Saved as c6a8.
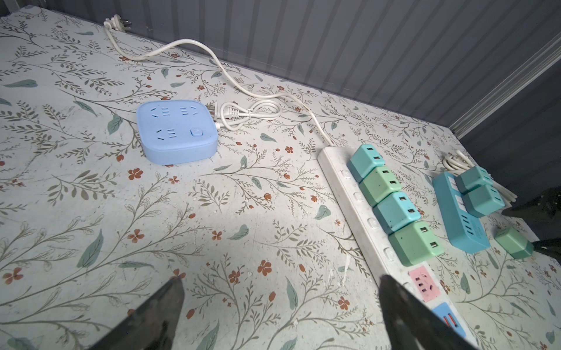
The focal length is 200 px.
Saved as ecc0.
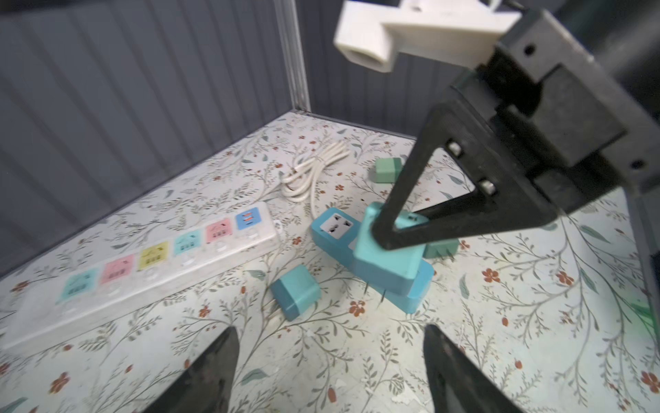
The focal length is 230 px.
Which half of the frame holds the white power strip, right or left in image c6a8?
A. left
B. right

B.

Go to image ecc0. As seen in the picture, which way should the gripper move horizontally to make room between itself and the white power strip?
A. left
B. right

B.

